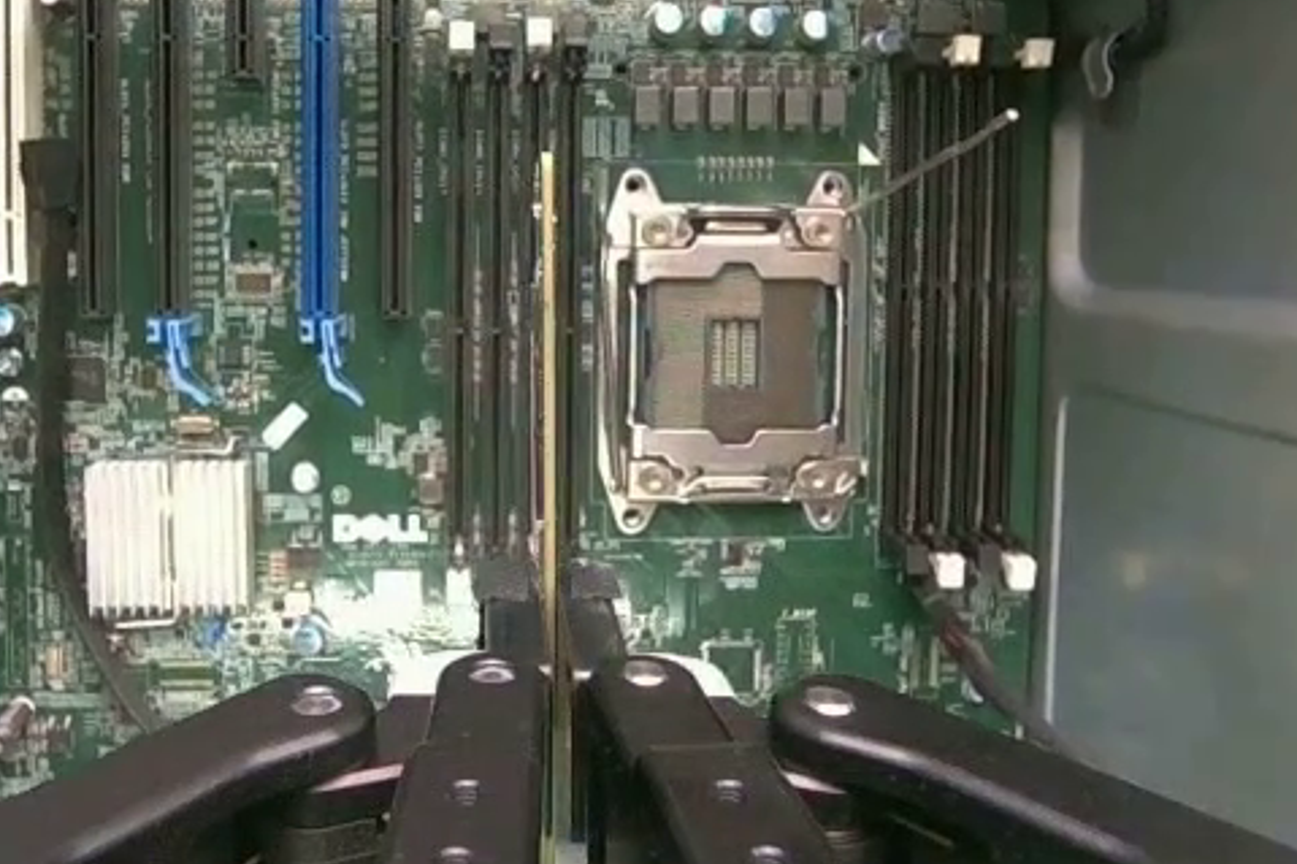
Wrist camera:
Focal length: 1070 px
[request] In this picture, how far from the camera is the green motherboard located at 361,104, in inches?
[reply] approx. 11.7 inches
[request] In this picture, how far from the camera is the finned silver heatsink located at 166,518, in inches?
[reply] approx. 11.5 inches
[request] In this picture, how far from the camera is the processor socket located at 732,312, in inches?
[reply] approx. 11.8 inches
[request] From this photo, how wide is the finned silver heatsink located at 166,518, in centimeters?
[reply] approx. 4.5 centimeters
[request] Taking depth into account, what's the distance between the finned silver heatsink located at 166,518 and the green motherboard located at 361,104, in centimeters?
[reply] approx. 12.6 centimeters
